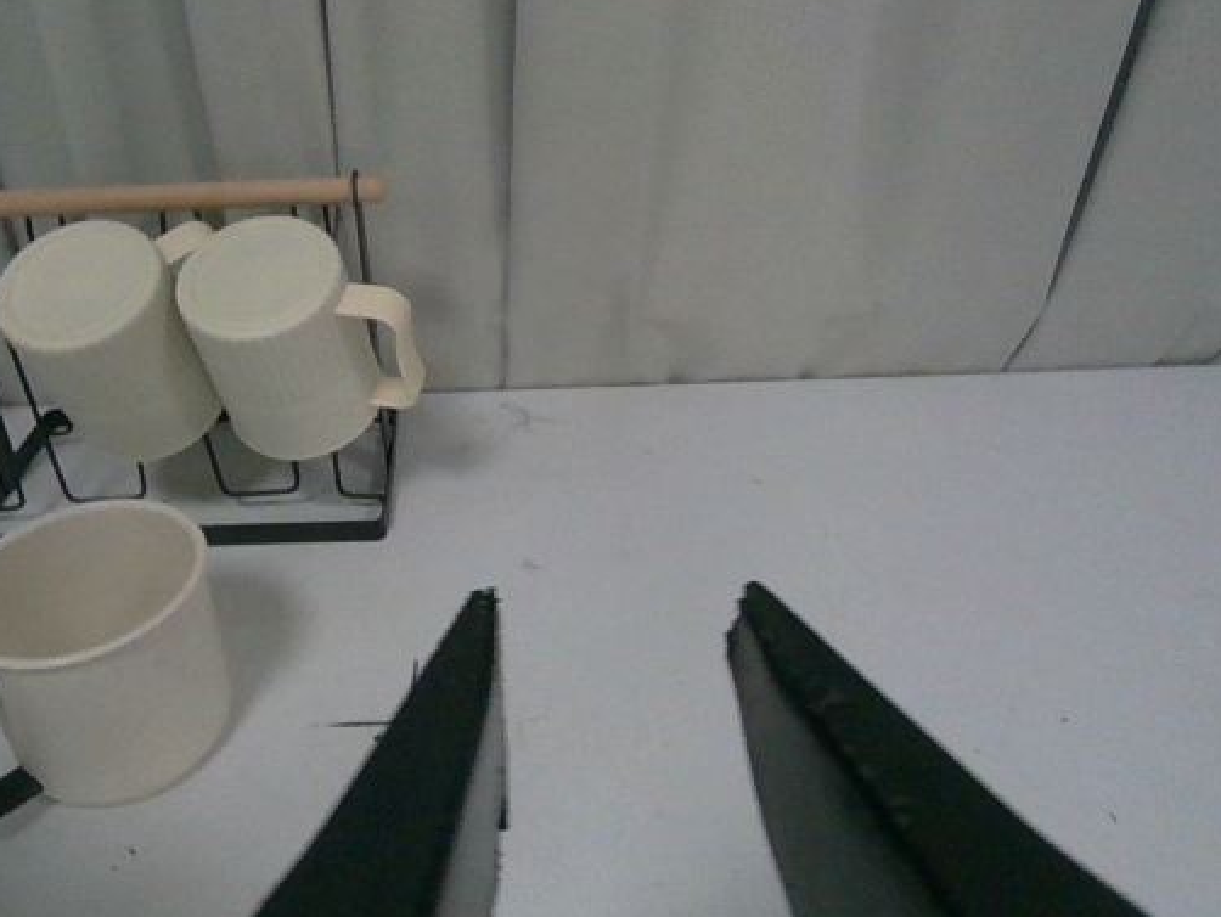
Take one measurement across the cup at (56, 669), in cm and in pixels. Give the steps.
Physical span ≈ 11.0 cm
Opposite edges: (32, 523), (79, 804)
Span in pixels = sqrt((79 - 32)^2 + (804 - 523)^2) = 285 px
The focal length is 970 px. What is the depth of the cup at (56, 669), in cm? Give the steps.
Distance from the camera = focal length * physical span / span in pixels = 970 * 11.0 / 285 = 37.4 cm
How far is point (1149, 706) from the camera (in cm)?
41.0
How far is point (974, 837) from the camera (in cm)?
6.4
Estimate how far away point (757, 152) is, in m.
0.535
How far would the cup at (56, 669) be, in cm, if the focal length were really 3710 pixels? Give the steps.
Distance from the camera = focal length * physical span / span in pixels = 3710 * 11.0 / 285 = 143.2 cm
